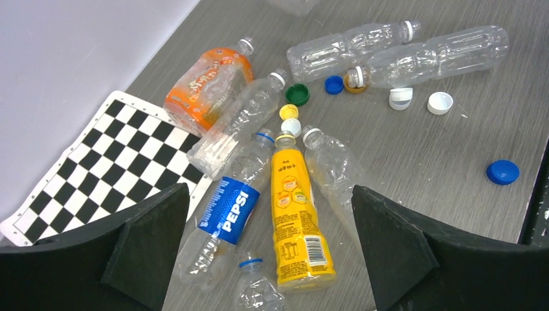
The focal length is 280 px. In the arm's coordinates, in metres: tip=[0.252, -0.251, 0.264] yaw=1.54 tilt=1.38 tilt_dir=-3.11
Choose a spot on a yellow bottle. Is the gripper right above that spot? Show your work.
Yellow bottle: at (305, 271)
Where the gripper would land: (314, 249)
Offset right in the image ≈ -0.010 m
Offset up in the image ≈ -0.022 m
Image right, in the arm's axes = (cos(yaw), sin(yaw)) = (cos(1.54), sin(1.54)) = (0.031, 1.000)
Image up, in the arm's axes = (-sin(yaw), cos(yaw)) = (-1.000, 0.031)
Move = offset right × image right + offset up × image up = -0.010 × (0.031, 1.000) + (-0.022) × (-1.000, 0.031) = (0.022, -0.011) m
Target = tip + move = (0.252, -0.251) + (0.022, -0.011) = (0.274, -0.262) m
Length of the move = √(0.022² + (-0.011)²) = 0.025 m
Lined up (within 0.02 m)? 0.025 ≥ 0.02, so no
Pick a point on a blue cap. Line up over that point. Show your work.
Blue cap: at (502, 172)
Where the gripper would land: (314, 249)
Offset right in the image ≈ 0.229 m
Offset up in the image ≈ 0.090 m
Image right, in the arm's axes = (cos(yaw), sin(yaw)) = (cos(1.54), sin(1.54)) = (0.031, 1.000)
Image up, in the arm's axes = (-sin(yaw), cos(yaw)) = (-1.000, 0.031)
Move = offset right × image right + offset up × image up = 0.229 × (0.031, 1.000) + 0.090 × (-1.000, 0.031) = (-0.083, 0.232) m
Target = tip + move = (0.252, -0.251) + (-0.083, 0.232) = (0.169, -0.019) m
Length of the move = √((-0.083)² + 0.232²) = 0.246 m
Lined up already (within 0.02 m)? 0.246 ≥ 0.02, so no
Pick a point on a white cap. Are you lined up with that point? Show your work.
White cap: at (441, 100)
Where the gripper would land: (314, 249)
Offset right in the image ≈ 0.189 m
Offset up in the image ≈ 0.205 m
Image right, in the arm's axes = (cos(yaw), sin(yaw)) = (cos(1.54), sin(1.54)) = (0.031, 1.000)
Image up, in the arm's axes = (-sin(yaw), cos(yaw)) = (-1.000, 0.031)
Move = offset right × image right + offset up × image up = 0.189 × (0.031, 1.000) + 0.205 × (-1.000, 0.031) = (-0.199, 0.195) m
Target = tip + move = (0.252, -0.251) + (-0.199, 0.195) = (0.053, -0.056) m
Length of the move = √((-0.199)² + 0.195²) = 0.279 m
Lined up (within 0.02 m)? 0.279 ≥ 0.02, so no
